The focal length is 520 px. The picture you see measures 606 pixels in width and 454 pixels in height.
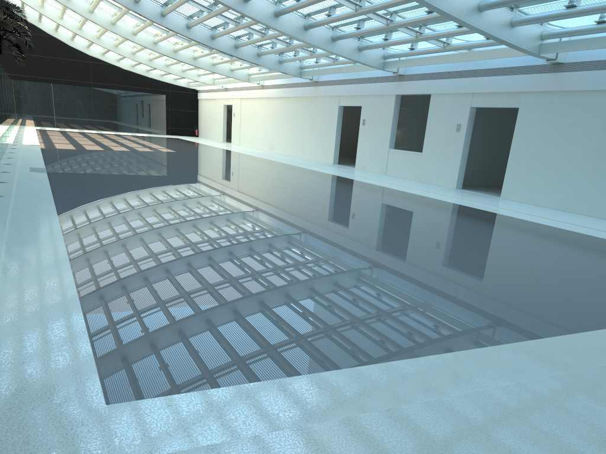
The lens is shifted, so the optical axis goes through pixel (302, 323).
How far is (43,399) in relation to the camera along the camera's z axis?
268cm

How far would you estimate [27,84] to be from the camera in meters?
31.8

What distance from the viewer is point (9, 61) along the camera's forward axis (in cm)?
3202

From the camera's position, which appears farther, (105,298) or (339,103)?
(339,103)

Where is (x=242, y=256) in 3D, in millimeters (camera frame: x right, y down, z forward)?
(-692, -755, 5889)

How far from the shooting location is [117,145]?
23019 mm

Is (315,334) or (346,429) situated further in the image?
(315,334)

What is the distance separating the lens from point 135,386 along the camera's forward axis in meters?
2.92

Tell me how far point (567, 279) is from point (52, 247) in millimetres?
5871

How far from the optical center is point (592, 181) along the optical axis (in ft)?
37.8

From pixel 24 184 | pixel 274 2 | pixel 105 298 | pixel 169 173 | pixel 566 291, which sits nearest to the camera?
pixel 105 298

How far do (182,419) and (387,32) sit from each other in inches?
602

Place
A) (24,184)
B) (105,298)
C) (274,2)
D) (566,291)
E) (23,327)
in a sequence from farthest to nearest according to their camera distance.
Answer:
1. (274,2)
2. (24,184)
3. (566,291)
4. (105,298)
5. (23,327)

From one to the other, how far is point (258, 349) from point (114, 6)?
2235 centimetres

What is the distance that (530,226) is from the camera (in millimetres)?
9766

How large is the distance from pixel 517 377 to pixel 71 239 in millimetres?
5088

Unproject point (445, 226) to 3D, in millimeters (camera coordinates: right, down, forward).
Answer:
(2498, -1701, 9056)

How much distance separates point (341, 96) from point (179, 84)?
803 inches

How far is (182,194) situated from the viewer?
10.1m

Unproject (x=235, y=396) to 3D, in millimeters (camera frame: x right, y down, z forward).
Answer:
(-375, 414, 2882)

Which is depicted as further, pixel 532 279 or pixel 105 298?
pixel 532 279

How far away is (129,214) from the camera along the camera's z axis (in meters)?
7.74

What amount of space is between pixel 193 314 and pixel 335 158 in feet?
61.5
